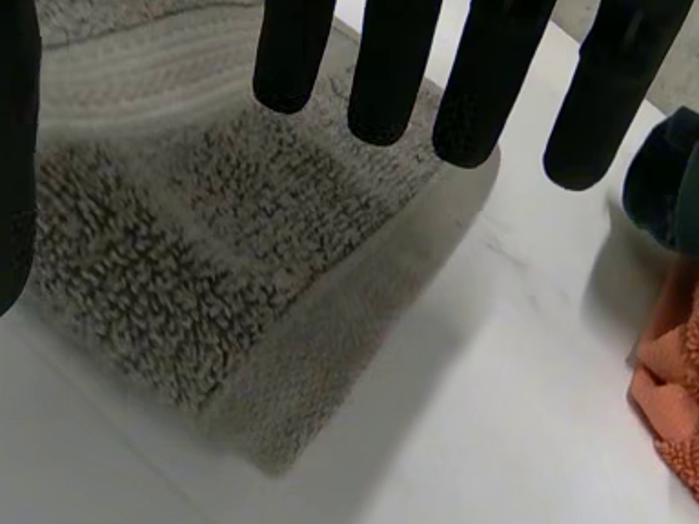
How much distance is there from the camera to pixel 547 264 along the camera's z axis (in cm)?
26.2

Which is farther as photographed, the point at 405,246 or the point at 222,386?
the point at 405,246

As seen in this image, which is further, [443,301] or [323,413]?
[443,301]

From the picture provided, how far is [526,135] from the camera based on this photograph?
0.34 meters

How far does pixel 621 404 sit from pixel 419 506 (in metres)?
0.10

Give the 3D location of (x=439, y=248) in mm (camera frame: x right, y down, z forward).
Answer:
(28, -4, 225)

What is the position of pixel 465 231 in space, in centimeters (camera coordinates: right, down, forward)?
(3.8, -1.0, 24.3)

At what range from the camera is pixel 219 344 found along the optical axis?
14.7 centimetres

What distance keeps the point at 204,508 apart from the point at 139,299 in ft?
0.14

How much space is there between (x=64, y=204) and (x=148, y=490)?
0.201 feet

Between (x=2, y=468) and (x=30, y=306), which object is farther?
(x=30, y=306)

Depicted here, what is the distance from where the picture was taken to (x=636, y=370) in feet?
0.80

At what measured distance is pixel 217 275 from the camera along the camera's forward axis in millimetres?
155

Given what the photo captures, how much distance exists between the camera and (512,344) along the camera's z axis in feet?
0.70

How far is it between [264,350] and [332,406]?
1.9cm

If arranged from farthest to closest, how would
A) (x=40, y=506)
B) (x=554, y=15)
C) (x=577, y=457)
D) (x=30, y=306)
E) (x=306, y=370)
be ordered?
(x=554, y=15) > (x=577, y=457) > (x=306, y=370) > (x=30, y=306) > (x=40, y=506)

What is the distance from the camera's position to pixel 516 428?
7.38 inches

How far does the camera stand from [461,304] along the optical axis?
0.21 m

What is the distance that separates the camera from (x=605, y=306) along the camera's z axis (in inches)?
10.42

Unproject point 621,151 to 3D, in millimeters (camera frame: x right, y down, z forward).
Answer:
(155, -63, 423)

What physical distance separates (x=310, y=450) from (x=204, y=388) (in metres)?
0.03

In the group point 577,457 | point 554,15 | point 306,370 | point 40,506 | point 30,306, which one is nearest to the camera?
point 40,506

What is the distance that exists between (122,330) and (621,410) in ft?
0.51
